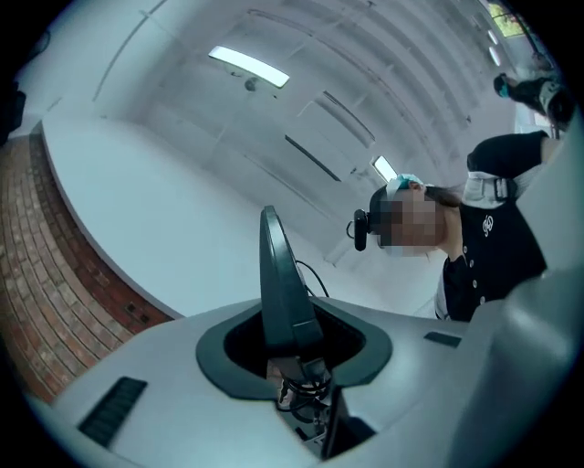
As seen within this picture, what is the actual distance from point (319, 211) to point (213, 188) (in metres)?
1.439

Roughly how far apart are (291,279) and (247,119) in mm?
2164

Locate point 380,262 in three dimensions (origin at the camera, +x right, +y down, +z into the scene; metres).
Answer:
(1.720, 0.598, 2.321)

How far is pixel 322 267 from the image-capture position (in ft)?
5.482

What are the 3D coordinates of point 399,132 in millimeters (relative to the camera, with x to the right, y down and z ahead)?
(1539, -1413, 1394)

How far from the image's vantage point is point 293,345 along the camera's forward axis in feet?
0.220

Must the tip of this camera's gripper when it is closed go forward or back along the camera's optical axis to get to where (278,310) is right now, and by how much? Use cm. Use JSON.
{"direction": "back", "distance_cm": 3.1}

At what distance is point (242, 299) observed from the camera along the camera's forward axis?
0.617 meters

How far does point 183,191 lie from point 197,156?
104.2 cm

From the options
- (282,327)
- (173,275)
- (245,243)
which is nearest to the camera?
(282,327)

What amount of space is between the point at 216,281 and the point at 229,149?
1774 mm

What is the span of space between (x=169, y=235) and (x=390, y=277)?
3.397 metres

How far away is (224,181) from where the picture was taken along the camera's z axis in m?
1.753

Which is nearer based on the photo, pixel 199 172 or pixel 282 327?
pixel 282 327

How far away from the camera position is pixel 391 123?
4.474 ft

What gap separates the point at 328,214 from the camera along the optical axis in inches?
79.98

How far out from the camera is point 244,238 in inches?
41.08

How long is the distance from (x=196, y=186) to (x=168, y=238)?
0.823m

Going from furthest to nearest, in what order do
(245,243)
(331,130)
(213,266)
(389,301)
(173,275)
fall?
(389,301), (331,130), (245,243), (213,266), (173,275)

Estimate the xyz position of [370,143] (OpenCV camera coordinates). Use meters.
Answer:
(0.958, -1.048, 1.347)

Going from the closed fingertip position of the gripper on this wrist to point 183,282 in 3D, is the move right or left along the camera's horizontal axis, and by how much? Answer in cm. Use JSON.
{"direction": "left", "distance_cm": 47.2}

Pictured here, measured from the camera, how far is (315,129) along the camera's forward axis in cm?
128.9

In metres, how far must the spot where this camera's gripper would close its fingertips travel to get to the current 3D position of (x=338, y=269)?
2.057

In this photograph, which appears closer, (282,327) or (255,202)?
(282,327)

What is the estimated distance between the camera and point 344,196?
1.943 meters

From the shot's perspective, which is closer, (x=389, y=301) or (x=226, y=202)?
(x=226, y=202)

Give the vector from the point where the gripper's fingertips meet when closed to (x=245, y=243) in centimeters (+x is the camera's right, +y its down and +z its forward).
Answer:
(-34.9, 3.7, 88.5)
